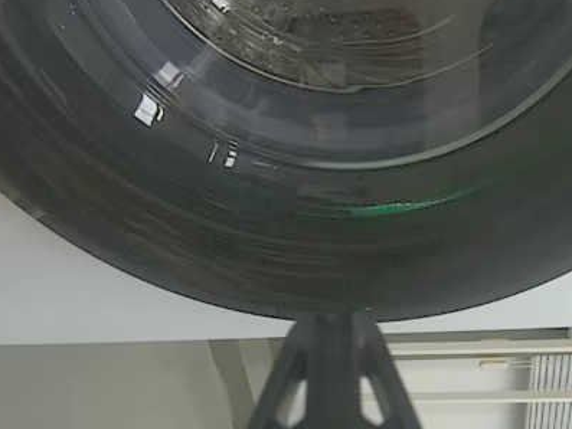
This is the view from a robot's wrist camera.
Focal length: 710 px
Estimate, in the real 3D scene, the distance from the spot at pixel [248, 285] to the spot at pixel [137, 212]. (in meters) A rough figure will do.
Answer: roughly 0.08 meters
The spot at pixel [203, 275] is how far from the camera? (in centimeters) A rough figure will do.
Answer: roughly 43 centimeters
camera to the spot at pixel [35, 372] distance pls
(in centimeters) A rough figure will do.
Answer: roughly 93 centimeters
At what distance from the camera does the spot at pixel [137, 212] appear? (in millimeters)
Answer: roughly 417 millimeters
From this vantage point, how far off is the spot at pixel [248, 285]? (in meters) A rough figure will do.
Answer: roughly 0.44 meters
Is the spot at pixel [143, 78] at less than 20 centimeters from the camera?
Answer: no
